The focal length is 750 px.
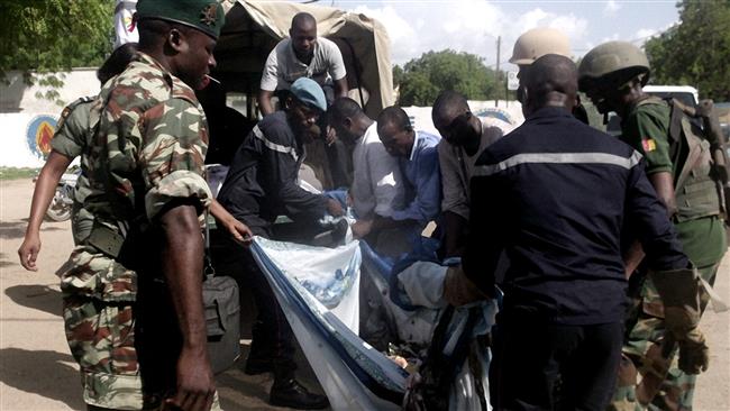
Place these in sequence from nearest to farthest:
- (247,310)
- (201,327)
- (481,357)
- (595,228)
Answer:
(201,327), (595,228), (481,357), (247,310)

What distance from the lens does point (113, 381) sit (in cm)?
214

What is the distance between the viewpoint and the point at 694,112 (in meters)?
3.56

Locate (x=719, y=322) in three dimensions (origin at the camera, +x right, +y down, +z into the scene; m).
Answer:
(2.85, 0.94, 6.04)

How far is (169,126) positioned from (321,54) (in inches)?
171

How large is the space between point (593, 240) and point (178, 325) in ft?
4.62

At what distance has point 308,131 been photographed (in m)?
4.57

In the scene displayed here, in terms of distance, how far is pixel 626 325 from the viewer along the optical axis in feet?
11.2

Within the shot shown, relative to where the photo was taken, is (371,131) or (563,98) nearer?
(563,98)

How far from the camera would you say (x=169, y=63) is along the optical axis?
2.17 m

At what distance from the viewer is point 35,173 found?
21000 mm

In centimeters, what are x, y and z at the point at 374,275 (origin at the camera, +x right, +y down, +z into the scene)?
(6, 44, 474)

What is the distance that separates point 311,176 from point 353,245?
0.99 meters

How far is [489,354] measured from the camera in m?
3.13

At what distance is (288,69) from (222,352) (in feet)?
13.7

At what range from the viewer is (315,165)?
601 centimetres

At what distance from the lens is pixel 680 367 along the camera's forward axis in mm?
3115

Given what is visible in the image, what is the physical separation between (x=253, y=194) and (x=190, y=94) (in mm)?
2447

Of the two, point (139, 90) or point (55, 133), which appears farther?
point (55, 133)

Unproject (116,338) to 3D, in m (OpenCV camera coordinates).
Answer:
(-0.71, 0.38, 2.15)

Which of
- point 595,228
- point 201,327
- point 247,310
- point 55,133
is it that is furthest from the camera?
point 247,310

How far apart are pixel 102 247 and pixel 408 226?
287 centimetres

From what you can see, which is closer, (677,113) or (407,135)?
(677,113)
